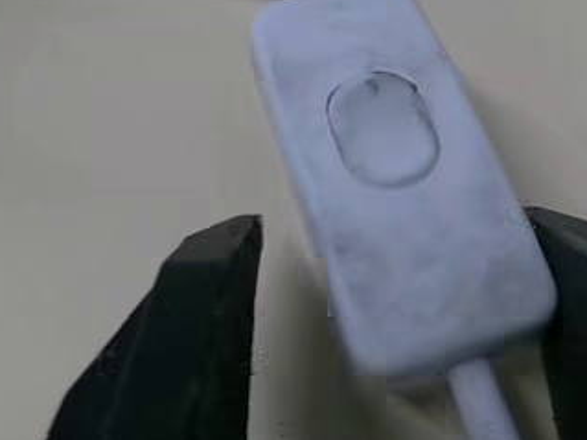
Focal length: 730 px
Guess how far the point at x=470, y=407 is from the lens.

Roughly 8.4 centimetres

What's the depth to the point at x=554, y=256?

Roughly 8.5 centimetres

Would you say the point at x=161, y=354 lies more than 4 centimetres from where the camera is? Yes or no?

Yes

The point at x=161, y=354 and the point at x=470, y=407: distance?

Roughly 3.7 centimetres

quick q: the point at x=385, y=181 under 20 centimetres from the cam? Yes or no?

Yes

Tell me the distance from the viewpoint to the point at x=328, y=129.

Roughly 9.4 centimetres

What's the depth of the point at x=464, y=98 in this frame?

Roughly 9.5 centimetres

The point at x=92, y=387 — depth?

Roughly 7.0 centimetres

